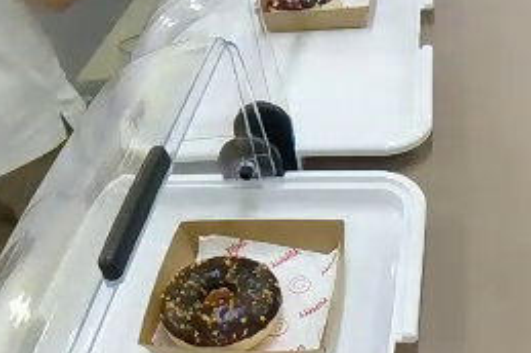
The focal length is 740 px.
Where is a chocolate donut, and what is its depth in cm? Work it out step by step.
Pixel: (224, 300)
Endpoints: (162, 302), (281, 302)
Size in the image = 281 − 162 = 119 px
Physical size ≈ 9.0 cm
Depth = focal length × physical size ÷ size in the image = 740 × 9.0 ÷ 119 = 56.0 cm
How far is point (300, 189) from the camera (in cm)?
64.3
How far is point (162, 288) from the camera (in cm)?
58.0
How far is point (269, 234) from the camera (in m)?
0.61
